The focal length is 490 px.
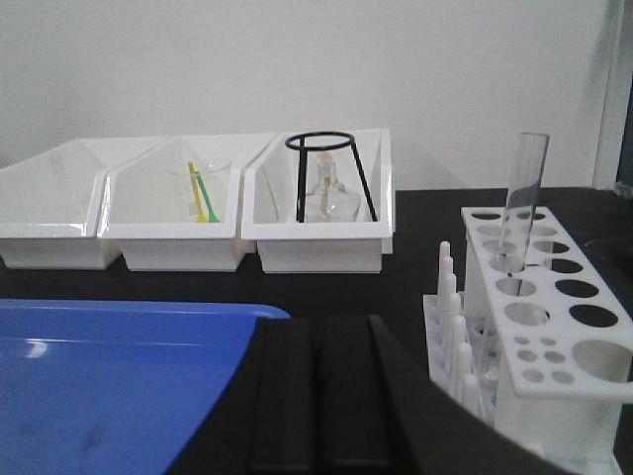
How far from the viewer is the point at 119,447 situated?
323mm

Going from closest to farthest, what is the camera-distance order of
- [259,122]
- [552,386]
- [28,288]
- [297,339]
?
[297,339], [552,386], [28,288], [259,122]

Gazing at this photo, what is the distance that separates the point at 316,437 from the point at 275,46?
689mm

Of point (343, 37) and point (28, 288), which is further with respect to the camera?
point (343, 37)

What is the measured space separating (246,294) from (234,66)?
381 mm

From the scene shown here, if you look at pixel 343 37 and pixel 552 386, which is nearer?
pixel 552 386

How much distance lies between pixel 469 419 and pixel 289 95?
688mm

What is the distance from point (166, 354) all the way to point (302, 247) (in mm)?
168

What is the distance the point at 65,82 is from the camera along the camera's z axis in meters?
0.763

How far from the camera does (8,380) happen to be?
0.395 meters

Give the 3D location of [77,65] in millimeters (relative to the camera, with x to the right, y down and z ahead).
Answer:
(-369, -243, 749)

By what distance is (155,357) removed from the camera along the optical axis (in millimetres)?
406

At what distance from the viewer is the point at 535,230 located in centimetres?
36.2

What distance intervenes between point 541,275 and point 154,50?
63.8cm

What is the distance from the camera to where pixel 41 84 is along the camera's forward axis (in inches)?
30.31

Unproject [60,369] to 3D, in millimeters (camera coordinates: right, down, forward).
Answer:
(-211, 120, 402)

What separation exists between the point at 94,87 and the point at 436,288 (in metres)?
0.610

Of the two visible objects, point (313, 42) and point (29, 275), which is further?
point (313, 42)

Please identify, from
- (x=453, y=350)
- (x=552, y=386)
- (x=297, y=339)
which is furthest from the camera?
(x=453, y=350)

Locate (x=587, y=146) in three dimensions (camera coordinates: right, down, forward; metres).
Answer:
(0.378, -0.108, 0.688)

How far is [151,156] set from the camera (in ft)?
2.040

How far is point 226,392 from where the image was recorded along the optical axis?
0.085m

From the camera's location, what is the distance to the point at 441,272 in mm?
387
